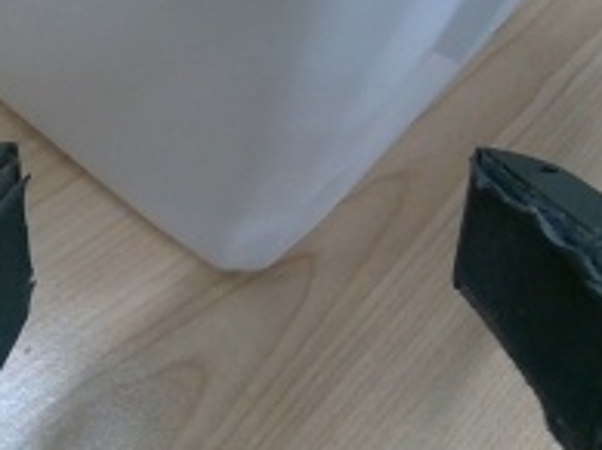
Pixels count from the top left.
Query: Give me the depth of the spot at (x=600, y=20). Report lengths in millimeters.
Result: Roughly 249mm.
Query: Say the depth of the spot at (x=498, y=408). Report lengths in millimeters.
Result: Roughly 163mm.
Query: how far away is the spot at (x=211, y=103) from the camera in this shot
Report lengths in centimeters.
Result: Roughly 11.2cm.
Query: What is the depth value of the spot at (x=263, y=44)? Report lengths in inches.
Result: Roughly 3.8in.
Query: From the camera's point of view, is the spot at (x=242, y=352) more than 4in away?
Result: Yep.
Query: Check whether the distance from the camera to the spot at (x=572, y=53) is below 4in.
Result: Nope.
